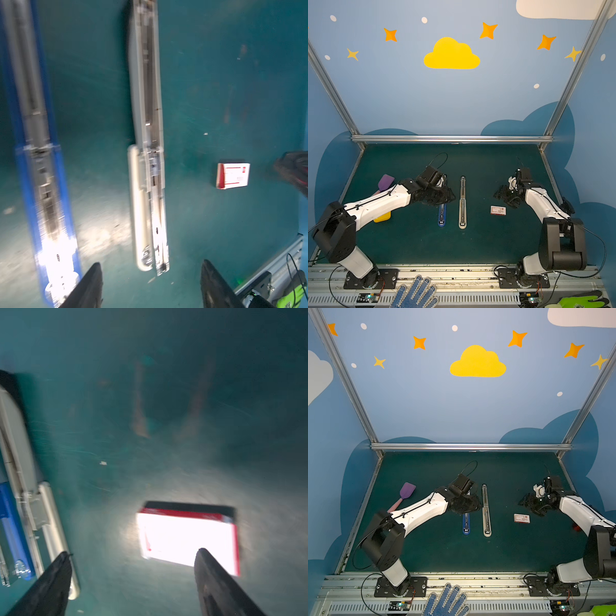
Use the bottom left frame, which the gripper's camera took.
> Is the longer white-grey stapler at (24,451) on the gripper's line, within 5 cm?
no
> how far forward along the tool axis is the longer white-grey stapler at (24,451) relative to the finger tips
Close to 13.5 cm.
